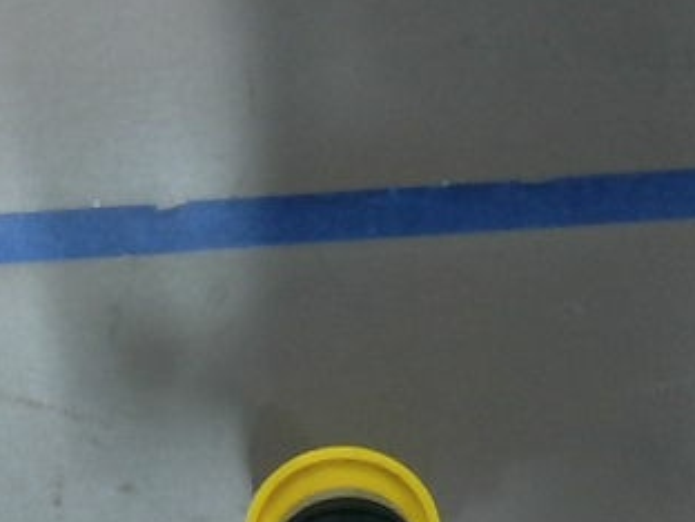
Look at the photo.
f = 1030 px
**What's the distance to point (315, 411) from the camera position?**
About 0.217 m

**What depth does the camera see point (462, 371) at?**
About 0.218 m

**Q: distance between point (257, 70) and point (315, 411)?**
About 0.071 m

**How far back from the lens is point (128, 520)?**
About 0.217 m

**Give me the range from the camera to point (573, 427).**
About 0.222 m

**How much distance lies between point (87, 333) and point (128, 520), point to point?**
About 0.042 m

